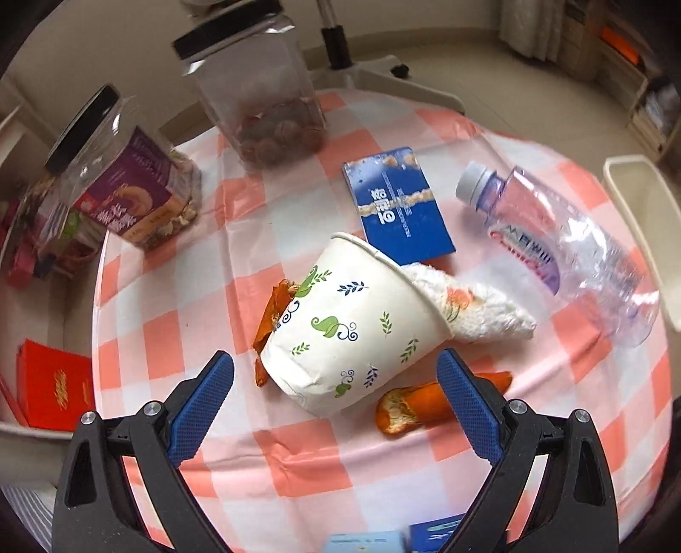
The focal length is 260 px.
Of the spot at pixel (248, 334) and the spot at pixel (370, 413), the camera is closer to the spot at pixel (370, 413).
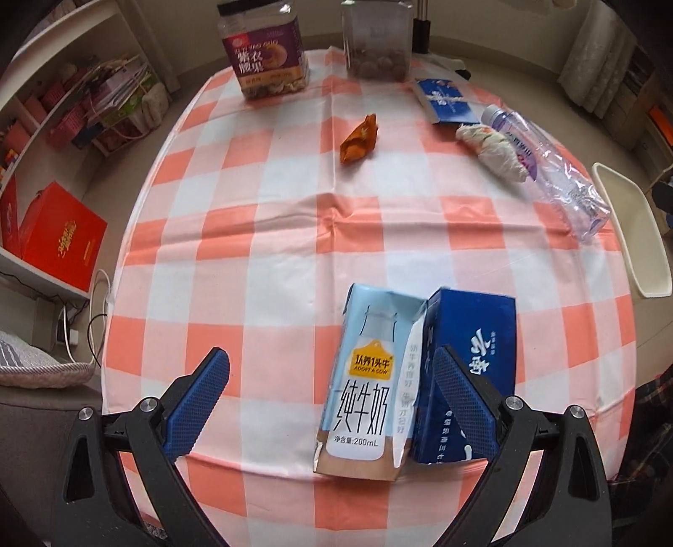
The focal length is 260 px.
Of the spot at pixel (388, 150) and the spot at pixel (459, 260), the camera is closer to the spot at pixel (459, 260).
